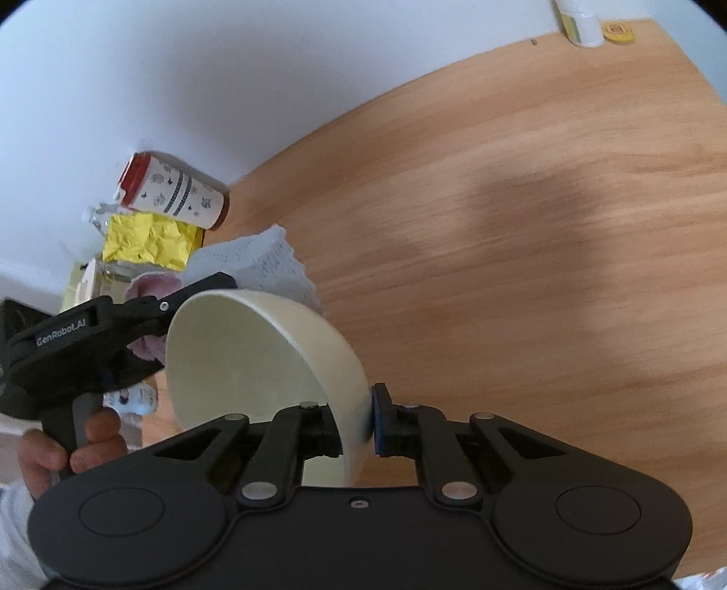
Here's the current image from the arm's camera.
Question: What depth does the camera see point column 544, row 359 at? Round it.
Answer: Around 20 centimetres

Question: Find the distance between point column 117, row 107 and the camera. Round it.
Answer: Around 29 centimetres

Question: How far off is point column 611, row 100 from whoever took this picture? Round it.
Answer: Around 18 centimetres

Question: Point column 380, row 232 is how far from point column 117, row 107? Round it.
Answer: Around 39 centimetres

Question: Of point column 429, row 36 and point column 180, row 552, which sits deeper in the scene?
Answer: Point column 429, row 36

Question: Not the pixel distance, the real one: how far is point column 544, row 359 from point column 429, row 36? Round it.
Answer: Around 33 centimetres

